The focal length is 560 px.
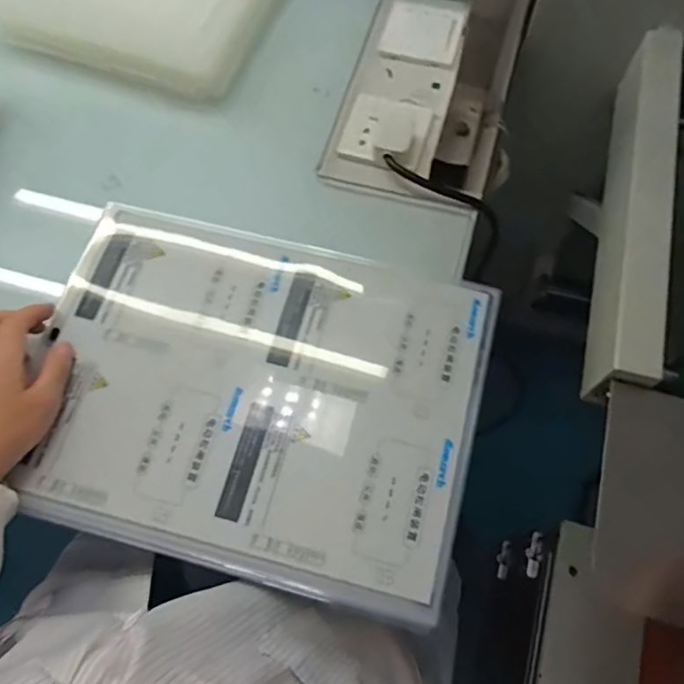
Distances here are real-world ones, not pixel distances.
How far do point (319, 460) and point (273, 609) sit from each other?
11.9cm

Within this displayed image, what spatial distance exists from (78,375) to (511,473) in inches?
30.28

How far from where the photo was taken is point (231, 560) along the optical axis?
0.42 meters

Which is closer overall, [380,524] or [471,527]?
[380,524]

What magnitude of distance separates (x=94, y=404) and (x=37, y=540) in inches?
10.36

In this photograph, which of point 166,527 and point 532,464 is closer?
point 166,527

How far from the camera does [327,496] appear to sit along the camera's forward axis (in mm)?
445

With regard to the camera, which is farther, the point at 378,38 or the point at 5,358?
the point at 378,38

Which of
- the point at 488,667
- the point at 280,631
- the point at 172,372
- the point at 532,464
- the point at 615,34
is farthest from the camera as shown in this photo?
the point at 532,464

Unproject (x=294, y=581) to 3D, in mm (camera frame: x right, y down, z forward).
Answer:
(-36, 183, 419)

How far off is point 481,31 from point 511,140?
354 mm

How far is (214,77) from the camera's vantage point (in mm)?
628

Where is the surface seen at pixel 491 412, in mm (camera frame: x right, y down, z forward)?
(276, 133, 1032)

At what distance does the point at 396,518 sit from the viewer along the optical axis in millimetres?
434

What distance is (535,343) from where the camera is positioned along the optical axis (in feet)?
3.22

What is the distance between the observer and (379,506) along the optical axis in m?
0.44

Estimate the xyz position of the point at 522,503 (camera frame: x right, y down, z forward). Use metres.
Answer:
(0.318, 0.287, 0.975)

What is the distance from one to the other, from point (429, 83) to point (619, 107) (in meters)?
0.22

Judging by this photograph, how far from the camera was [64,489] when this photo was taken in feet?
1.48

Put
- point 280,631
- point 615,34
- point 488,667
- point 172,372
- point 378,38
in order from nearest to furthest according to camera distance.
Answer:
point 280,631
point 172,372
point 378,38
point 615,34
point 488,667

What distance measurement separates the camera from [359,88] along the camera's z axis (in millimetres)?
643

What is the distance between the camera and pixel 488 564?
963 mm

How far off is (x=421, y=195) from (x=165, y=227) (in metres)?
0.26
